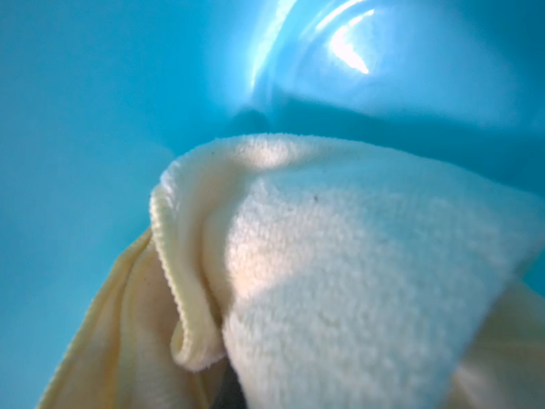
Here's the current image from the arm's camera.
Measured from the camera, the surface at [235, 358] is 0.070 m away.
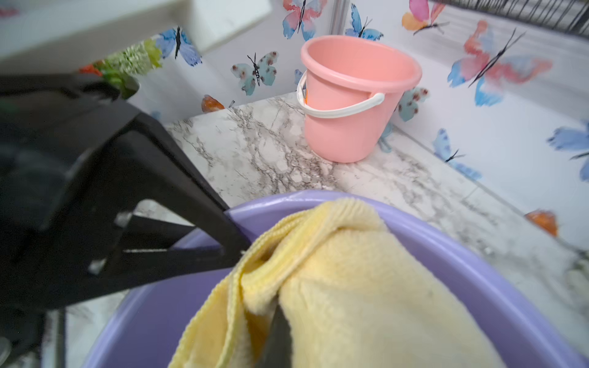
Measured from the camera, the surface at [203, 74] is 0.533 m away.
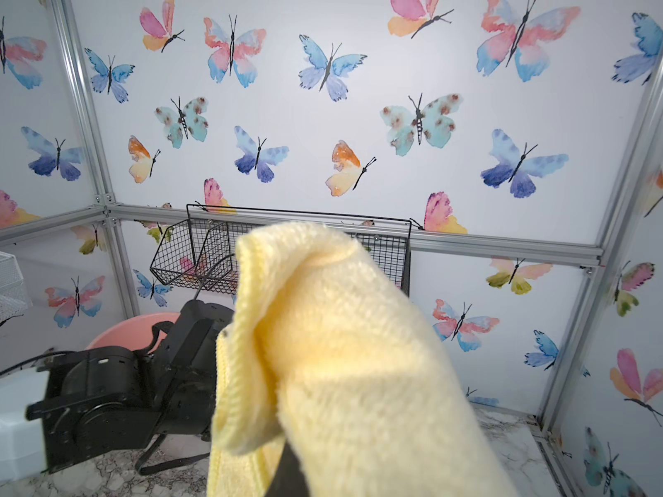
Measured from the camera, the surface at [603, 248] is 0.547 m away.
